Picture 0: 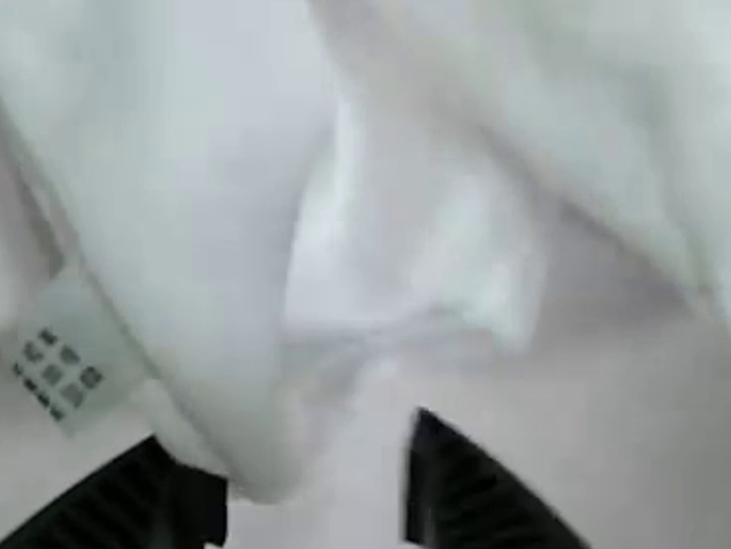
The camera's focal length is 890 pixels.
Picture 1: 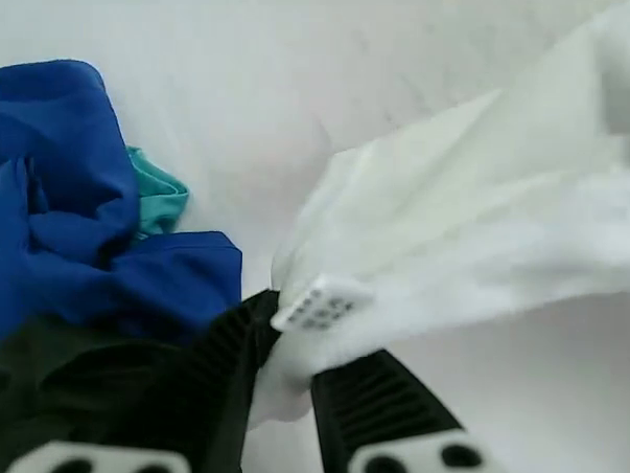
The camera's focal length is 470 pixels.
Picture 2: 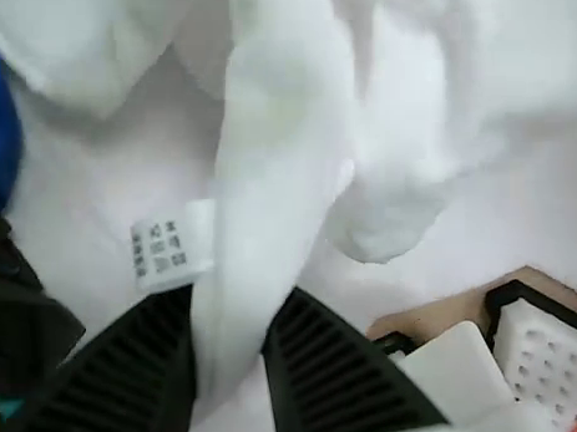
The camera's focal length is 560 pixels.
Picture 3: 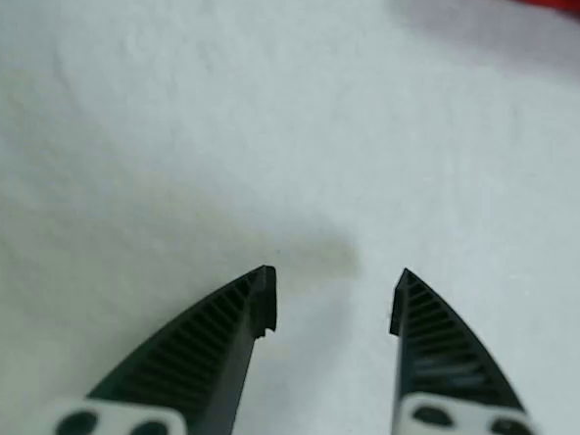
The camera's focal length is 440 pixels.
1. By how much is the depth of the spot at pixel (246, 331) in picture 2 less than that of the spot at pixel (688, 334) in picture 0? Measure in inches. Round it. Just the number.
2
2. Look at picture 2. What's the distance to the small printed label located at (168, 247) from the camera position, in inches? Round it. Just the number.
5
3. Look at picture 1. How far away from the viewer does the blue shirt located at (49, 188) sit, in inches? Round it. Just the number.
9
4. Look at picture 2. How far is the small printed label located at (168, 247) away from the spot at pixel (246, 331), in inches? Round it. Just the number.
1
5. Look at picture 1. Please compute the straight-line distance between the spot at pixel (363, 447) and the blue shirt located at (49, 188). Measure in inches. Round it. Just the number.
9
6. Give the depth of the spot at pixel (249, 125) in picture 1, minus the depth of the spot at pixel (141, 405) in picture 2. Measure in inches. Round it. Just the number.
6
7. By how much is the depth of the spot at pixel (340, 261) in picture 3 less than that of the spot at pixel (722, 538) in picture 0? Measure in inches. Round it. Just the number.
1
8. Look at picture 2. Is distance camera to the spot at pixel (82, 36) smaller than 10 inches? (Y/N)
Y.
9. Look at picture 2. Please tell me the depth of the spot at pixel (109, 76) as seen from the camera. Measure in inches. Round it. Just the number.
8
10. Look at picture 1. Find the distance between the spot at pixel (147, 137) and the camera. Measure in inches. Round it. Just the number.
10
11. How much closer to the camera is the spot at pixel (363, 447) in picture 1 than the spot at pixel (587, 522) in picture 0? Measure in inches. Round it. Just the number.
3
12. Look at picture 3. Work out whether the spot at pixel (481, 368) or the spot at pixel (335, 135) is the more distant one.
spot at pixel (335, 135)
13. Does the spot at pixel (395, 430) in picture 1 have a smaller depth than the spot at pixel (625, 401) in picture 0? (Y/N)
Y.
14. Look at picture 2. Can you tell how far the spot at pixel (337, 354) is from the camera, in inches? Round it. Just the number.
4
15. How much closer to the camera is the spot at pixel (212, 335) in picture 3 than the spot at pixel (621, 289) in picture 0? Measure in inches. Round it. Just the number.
2
